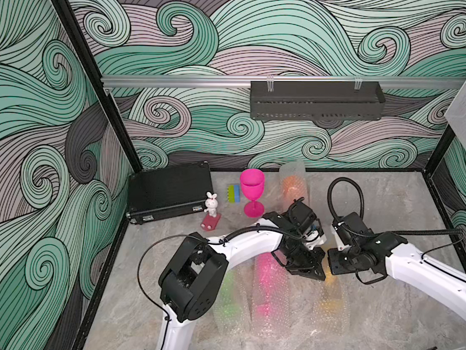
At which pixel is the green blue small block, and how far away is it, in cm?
(233, 192), 114.5 cm
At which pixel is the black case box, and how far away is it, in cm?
(185, 188), 117.7 cm
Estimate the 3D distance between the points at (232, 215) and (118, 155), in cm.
48.0
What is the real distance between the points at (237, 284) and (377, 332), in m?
0.407
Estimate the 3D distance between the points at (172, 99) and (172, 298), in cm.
74.4
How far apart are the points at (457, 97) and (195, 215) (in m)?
0.940
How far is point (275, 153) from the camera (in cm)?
121.0
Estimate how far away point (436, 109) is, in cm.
106.7
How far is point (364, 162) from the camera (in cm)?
125.6
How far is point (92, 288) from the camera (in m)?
0.965
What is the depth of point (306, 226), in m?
0.772
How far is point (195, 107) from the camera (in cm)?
106.4
